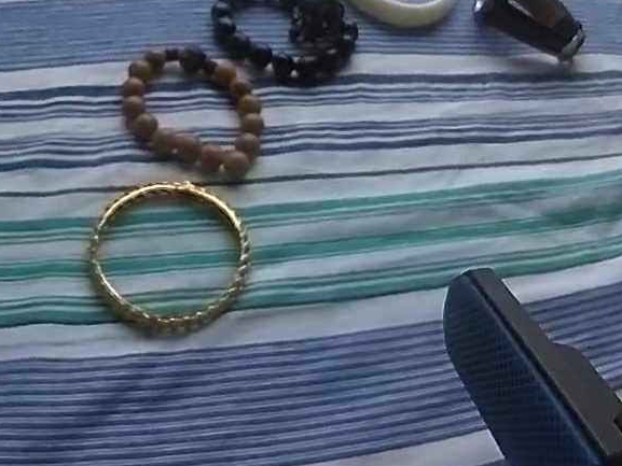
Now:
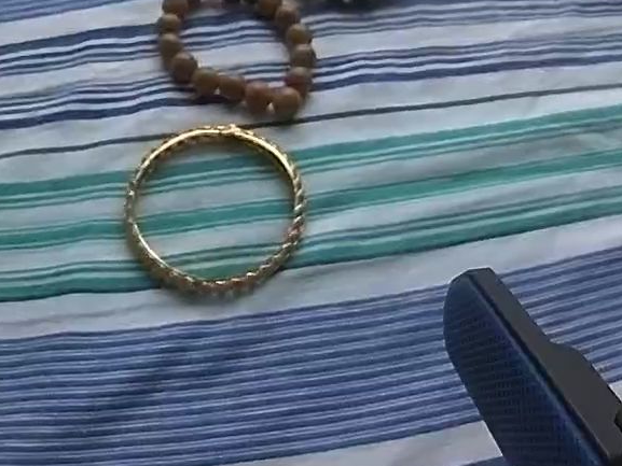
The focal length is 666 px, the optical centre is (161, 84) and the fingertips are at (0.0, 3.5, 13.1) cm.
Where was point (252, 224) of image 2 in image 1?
[202, 270]
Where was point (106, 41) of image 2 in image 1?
[75, 98]
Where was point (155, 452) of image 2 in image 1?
out of view
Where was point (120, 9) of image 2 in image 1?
[89, 69]
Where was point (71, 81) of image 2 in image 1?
[42, 132]
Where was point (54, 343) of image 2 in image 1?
[22, 367]
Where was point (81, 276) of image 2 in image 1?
[47, 308]
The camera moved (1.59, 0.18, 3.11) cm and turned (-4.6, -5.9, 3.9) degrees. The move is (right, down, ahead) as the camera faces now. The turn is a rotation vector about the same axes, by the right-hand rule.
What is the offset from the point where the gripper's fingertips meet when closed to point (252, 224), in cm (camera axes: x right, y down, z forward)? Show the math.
Same point in image 1: (202, 270)
Lens distortion: small
Corrected for the turn = (202, 270) rotated by (4.6, 5.9, -3.9) degrees = (281, 210)
Disparity in x = 281 − 252 = 29 px
Pixels from centre = 281 − 161 = 120 px
Depth = (focal length × move right − pixels from centre × move ahead) ÷ disparity = (666 × 1.59 − 120 × 3.11) ÷ 29 = (1058.94 − 373.2) ÷ 29 = 685.74 ÷ 29 = 23.6 cm
Right of the camera = (x − centre x) × depth ÷ focal length = (252 − 161) × 23.6 ÷ 666 = 3.2 cm
Down from the camera = (y − centre y) × depth ÷ focal length = (224 − 84) × 23.6 ÷ 666 = 5.0 cm
Offset = (right, down, depth) − fingertips = (3.2, 5.0, 23.6) − (0.0, 3.5, 13.1) = (3.2, 1.5, 10.5) cm
Would closing now pinch that exact spot? no
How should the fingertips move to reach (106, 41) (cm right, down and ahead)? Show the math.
Same point in image 1: (75, 98)
Lens distortion: small
Corrected for the turn = (75, 98) rotated by (4.6, 5.9, -3.9) degrees = (143, 48)
Disparity in x = 143 − 106 = 37 px
Pixels from centre = 143 − 161 = -18 px
Depth = (focal length × move right − pixels from centre × move ahead) ÷ disparity = (666 × 1.59 − (-18) × 3.11) ÷ 37 = (1058.94 − (-55.98)) ÷ 37 = 1114.92 ÷ 37 = 30.1 cm
Right of the camera = (x − centre x) × depth ÷ focal length = (106 − 161) × 30.1 ÷ 666 = -2.5 cm
Down from the camera = (y − centre y) × depth ÷ focal length = (41 − 84) × 30.1 ÷ 666 = -1.9 cm
Offset = (right, down, depth) − fingertips = (-2.5, -1.9, 30.1) − (0.0, 3.5, 13.1) = (-2.5, -5.4, 17.0) cm
Would closing now pinch that exact spot? no
